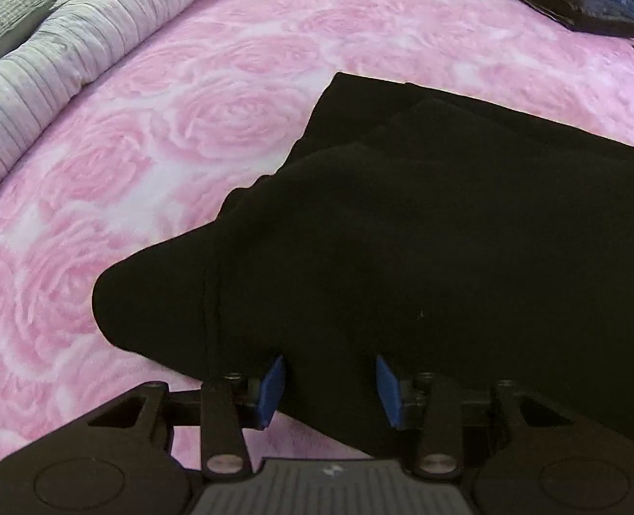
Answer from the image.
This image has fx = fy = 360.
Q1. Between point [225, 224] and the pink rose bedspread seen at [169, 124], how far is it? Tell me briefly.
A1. Somewhere around 19.5 centimeters.

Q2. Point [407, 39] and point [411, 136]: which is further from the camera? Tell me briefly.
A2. Point [407, 39], by depth.

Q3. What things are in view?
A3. Black cloth, pink rose-print bedding, a pale pleated item, a gripper, and a dark item in the top right corner

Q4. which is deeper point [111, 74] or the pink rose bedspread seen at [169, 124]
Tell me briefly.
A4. Probably point [111, 74].

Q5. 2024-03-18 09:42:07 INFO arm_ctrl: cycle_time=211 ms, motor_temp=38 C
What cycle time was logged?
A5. The logged cycle time was 211 ms.

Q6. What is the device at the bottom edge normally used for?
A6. Gripping and picking up objects

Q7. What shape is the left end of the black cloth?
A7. It is a rounded, blunt point.

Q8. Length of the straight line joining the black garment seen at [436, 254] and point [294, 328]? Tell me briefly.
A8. Approximately 7.9 centimeters.

